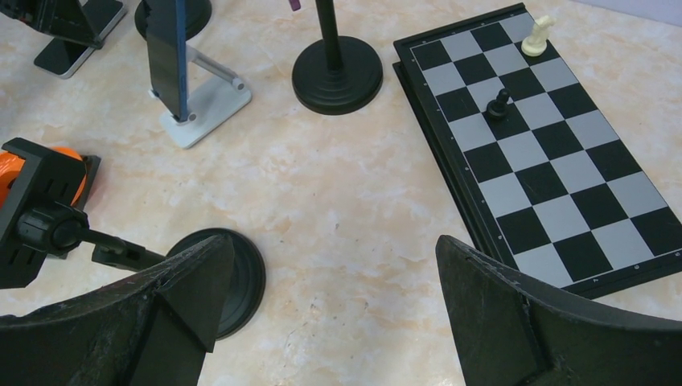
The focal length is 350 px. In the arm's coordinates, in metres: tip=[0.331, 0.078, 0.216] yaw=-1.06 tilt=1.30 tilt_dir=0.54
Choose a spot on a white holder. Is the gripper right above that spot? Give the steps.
White holder: at (219, 98)
Where the gripper would land: (357, 305)
Offset right in the image ≈ -0.168 m
Offset up in the image ≈ 0.253 m
Image right, in the arm's axes = (cos(yaw), sin(yaw)) = (cos(-1.06), sin(-1.06)) = (0.489, -0.872)
Image up, in the arm's axes = (-sin(yaw), cos(yaw)) = (0.872, 0.489)
Move = offset right · image right + offset up · image up = -0.168 · (0.489, -0.872) + 0.253 · (0.872, 0.489) = (0.138, 0.270) m
Goal = tip + move = (0.331, 0.078) + (0.138, 0.270) = (0.469, 0.348) m
Distance to move = √(0.138² + 0.270²) = 0.303 m
Lined up (within 0.02 m)? 0.303 ≥ 0.02, so no
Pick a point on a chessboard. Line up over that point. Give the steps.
Chessboard: at (567, 213)
Where the gripper would land: (357, 305)
Offset right in the image ≈ 0.191 m
Offset up in the image ≈ 0.069 m
Image right, in the arm's axes = (cos(yaw), sin(yaw)) = (cos(-1.06), sin(-1.06)) = (0.489, -0.872)
Image up, in the arm's axes = (-sin(yaw), cos(yaw)) = (0.872, 0.489)
Move = offset right · image right + offset up · image up = 0.191 · (0.489, -0.872) + 0.069 · (0.872, 0.489) = (0.154, -0.133) m
Goal = tip + move = (0.331, 0.078) + (0.154, -0.133) = (0.485, -0.055) m
Distance to move = √(0.154² + (-0.133)²) = 0.203 m
Lined up already (within 0.02 m)? 0.203 ≥ 0.02, so no
